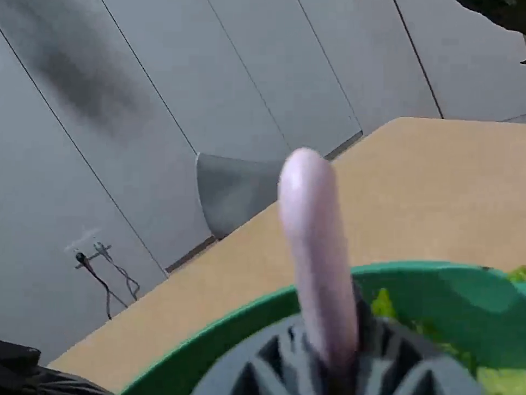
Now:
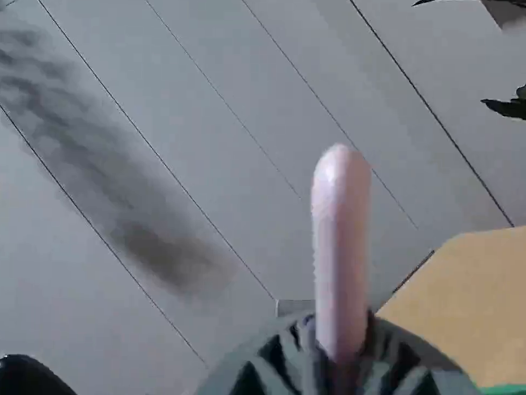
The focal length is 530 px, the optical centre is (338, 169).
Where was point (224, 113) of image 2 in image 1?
out of view
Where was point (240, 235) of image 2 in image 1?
[169, 81]
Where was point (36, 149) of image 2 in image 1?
out of view
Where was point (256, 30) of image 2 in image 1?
out of view
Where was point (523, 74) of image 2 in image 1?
out of view
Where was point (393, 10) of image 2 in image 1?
out of view
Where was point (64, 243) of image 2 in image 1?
out of view
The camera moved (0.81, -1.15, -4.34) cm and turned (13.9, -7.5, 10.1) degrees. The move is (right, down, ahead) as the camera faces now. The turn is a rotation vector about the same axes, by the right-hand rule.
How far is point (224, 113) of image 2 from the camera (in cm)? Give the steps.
Same point in image 1: out of view, so can't triangulate
Depth by eye ≈ 244.7 cm
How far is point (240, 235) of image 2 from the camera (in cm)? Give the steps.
Same point in image 1: (169, 81)
Lens distortion: small
Corrected for the turn = (169, 81) rotated by (-13.9, 7.5, -10.1) degrees = (242, 235)
Parallax in x = 242 - 240 = 2 px, too small to triangulate
Depth by eye ≈ 237.4 cm
